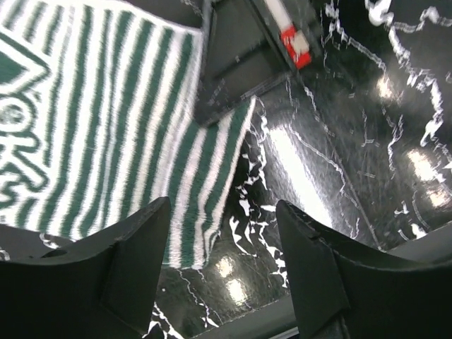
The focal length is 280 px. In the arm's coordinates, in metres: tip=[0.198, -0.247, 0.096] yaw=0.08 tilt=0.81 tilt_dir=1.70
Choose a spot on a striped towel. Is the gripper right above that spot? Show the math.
Striped towel: pixel (106, 141)
Going straight down, the gripper lands at: (229, 189)
Gap right in the image ≈ -0.098 m
Gap up in the image ≈ 0.038 m
Image right, in the arm's axes = (cos(yaw), sin(yaw)) = (cos(0.08), sin(0.08)) = (0.997, 0.080)
Image up, in the arm's axes = (-sin(yaw), cos(yaw)) = (-0.080, 0.997)
Move = gap right × image right + gap up × image up = -0.098 × (0.997, 0.080) + 0.038 × (-0.080, 0.997) = (-0.101, 0.030) m
New position = tip + move = (0.198, -0.247) + (-0.101, 0.030) = (0.097, -0.217) m
Length of the move = √((-0.101)² + 0.030²) = 0.105 m
Lined up (within 0.02 m)? 0.105 ≥ 0.02, so no
